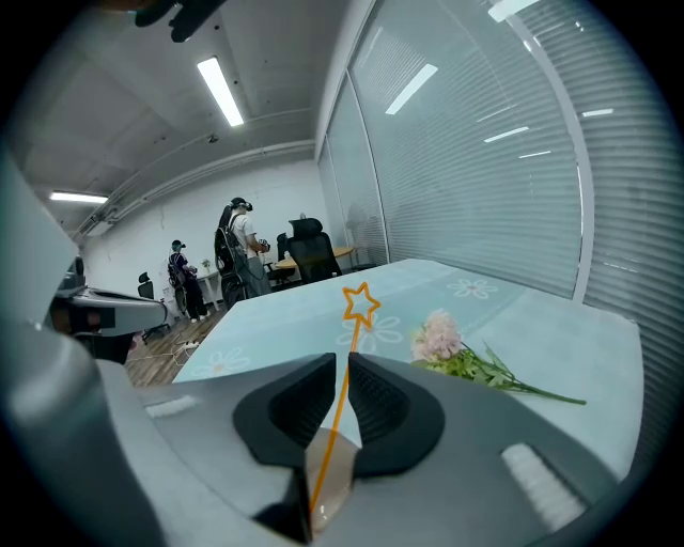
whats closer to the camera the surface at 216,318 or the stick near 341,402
The stick near 341,402
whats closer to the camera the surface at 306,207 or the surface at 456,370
The surface at 456,370
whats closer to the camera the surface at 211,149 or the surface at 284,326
The surface at 284,326
